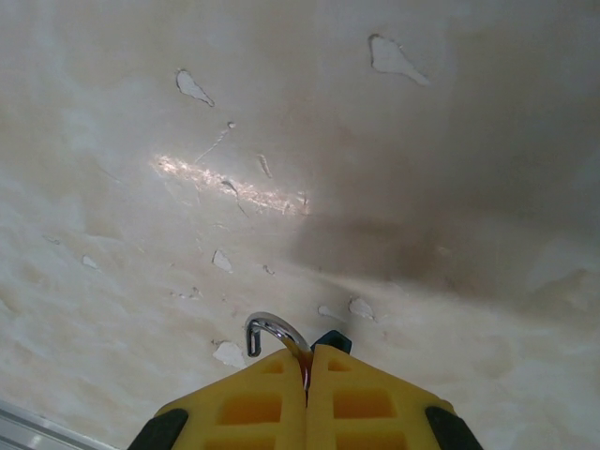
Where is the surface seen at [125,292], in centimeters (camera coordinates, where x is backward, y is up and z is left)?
(-13.8, -2.4, 6.6)

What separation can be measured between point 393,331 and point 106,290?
4.20 inches

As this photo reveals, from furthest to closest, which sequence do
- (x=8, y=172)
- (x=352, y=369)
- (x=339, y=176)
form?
(x=8, y=172)
(x=339, y=176)
(x=352, y=369)

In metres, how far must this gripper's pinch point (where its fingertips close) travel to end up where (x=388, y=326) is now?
0.04

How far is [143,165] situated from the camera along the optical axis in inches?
4.40

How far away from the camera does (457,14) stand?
7.7 cm

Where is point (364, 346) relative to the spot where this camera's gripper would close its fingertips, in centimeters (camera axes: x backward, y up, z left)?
(-2.9, -0.4, -2.1)

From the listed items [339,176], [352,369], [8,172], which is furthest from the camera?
[8,172]

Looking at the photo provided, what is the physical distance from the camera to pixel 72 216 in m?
0.13

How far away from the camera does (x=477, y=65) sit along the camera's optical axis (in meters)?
0.08

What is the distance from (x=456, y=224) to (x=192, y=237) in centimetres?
7.9

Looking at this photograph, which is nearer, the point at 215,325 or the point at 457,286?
the point at 457,286

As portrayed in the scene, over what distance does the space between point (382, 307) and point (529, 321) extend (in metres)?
0.04

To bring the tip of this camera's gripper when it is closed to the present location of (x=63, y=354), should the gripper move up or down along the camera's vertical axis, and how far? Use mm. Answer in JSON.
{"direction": "down", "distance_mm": 22}

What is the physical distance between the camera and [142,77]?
0.10 metres

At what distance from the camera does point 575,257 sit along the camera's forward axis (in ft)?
0.31

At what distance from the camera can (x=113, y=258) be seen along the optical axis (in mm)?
132

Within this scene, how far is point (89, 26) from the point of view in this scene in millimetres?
97

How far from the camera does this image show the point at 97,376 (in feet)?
0.55

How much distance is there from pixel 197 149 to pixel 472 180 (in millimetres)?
74

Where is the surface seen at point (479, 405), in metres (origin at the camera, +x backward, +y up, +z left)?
(-0.122, -0.059, -0.060)

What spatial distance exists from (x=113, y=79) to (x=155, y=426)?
89 millimetres

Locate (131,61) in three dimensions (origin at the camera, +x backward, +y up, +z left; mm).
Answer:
(-98, 45, 45)

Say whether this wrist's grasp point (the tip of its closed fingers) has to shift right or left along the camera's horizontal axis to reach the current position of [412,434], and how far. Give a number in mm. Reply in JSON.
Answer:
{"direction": "right", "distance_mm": 17}

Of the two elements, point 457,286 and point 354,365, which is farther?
point 457,286

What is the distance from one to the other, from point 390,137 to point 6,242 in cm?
14.8
